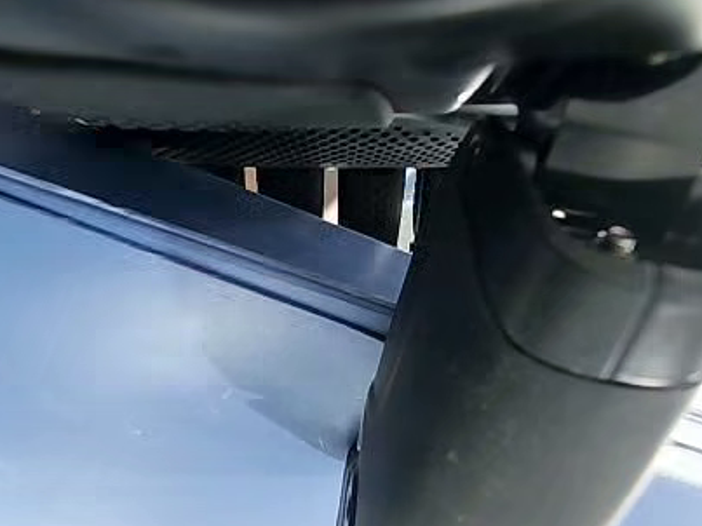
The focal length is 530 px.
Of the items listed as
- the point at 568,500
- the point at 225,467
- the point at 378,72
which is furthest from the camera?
the point at 225,467

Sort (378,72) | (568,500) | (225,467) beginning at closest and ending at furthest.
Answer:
(378,72)
(568,500)
(225,467)

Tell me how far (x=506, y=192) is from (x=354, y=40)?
0.03 metres

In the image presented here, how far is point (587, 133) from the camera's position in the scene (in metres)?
0.06

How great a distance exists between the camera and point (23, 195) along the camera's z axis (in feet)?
0.29

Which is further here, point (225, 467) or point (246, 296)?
point (225, 467)

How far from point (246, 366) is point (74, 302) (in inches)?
1.40

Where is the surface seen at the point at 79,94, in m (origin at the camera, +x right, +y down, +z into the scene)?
(-0.031, -0.019, 0.061)

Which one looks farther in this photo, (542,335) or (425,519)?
(425,519)

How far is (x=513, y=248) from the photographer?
62 millimetres

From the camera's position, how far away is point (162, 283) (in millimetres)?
98

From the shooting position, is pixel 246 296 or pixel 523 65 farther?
pixel 246 296

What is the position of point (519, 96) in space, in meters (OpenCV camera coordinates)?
(0.020, -0.019, 0.063)

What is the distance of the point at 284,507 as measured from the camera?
0.14 m

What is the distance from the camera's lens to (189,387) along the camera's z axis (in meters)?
0.12

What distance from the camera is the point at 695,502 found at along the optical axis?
0.14m

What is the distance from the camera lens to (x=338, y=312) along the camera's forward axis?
10.0cm

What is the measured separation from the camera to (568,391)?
2.53 inches

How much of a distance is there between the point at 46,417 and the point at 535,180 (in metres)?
0.12

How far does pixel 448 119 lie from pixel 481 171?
20 millimetres

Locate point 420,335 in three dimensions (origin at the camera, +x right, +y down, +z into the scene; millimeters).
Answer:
(10, 10, 77)

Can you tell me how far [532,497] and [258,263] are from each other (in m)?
0.06

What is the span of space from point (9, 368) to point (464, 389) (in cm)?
9.5
